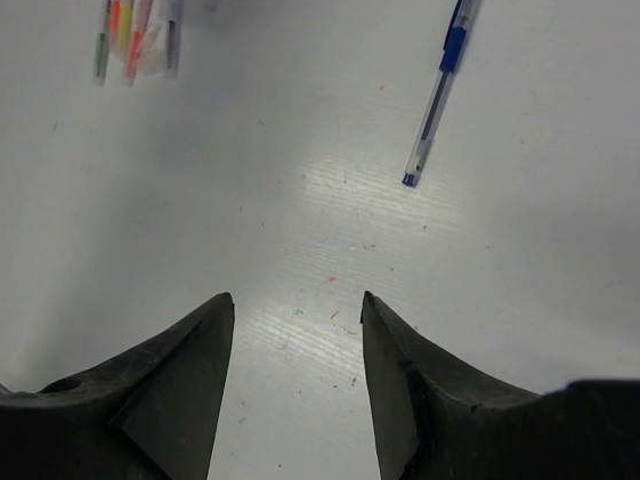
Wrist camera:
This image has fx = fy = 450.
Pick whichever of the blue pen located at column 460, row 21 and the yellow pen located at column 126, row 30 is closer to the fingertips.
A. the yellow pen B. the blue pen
B
